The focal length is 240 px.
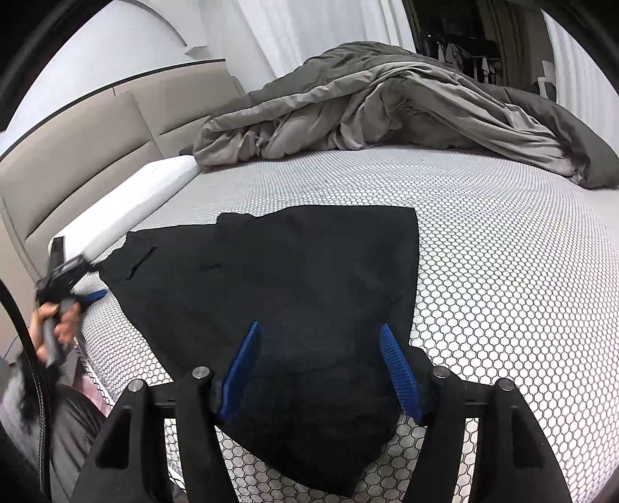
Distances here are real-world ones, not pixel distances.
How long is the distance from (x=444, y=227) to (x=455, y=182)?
161 mm

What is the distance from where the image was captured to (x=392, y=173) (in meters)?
0.441

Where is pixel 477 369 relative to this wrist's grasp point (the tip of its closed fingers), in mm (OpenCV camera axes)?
(127, 48, 14)

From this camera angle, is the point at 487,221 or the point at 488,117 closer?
the point at 487,221

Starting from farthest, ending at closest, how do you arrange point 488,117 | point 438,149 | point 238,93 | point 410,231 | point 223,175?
1. point 238,93
2. point 223,175
3. point 438,149
4. point 488,117
5. point 410,231

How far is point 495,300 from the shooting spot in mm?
184

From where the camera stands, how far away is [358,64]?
0.444 metres

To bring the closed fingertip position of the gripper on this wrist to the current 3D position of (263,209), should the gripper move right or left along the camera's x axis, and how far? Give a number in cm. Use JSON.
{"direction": "left", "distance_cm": 11.3}

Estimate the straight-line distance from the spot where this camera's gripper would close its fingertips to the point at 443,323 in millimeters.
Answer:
125

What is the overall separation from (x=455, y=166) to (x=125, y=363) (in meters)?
0.673

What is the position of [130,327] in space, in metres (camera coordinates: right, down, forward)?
(-0.254, 0.087, 0.239)

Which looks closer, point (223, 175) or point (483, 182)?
point (483, 182)

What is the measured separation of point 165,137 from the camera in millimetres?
1045

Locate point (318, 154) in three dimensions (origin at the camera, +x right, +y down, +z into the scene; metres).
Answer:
(0.005, -0.320, 0.641)

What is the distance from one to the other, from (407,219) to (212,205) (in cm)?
48.6

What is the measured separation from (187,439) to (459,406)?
78 mm

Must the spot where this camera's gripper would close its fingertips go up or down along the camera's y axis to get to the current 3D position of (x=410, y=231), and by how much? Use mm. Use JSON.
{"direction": "up", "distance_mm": 76}

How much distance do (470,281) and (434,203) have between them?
0.544ft

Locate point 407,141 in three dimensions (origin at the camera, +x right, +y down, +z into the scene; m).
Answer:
(0.262, -0.358, 0.589)

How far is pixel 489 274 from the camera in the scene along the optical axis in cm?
20.7

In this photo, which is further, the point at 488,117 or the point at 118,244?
the point at 118,244

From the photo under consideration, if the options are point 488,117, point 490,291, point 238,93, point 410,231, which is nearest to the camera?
point 490,291

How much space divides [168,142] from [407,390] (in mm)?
1565

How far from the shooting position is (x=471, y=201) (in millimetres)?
314

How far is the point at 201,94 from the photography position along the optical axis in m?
1.225

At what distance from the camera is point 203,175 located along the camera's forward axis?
0.818 m

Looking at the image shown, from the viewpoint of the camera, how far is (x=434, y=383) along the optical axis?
0.066 meters
